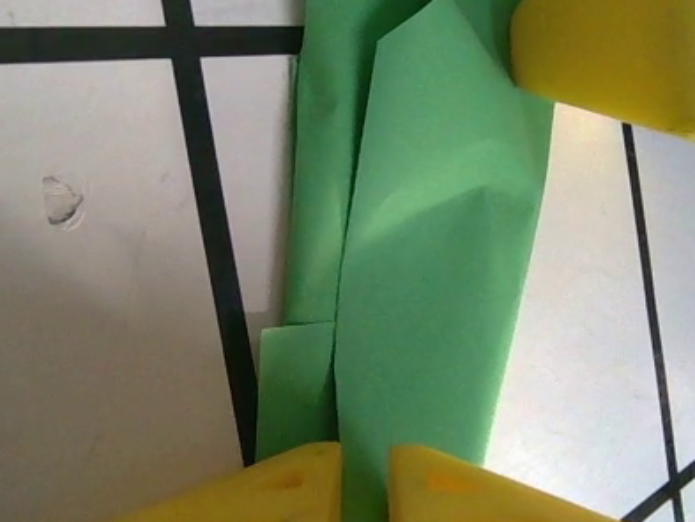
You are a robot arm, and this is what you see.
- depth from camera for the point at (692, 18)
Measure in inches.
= 3.5
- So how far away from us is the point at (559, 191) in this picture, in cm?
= 13.4
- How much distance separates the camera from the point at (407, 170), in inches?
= 4.1
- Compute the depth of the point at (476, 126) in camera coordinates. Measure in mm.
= 111
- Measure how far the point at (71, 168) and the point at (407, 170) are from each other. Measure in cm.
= 4.7
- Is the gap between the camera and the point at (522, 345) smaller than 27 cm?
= yes
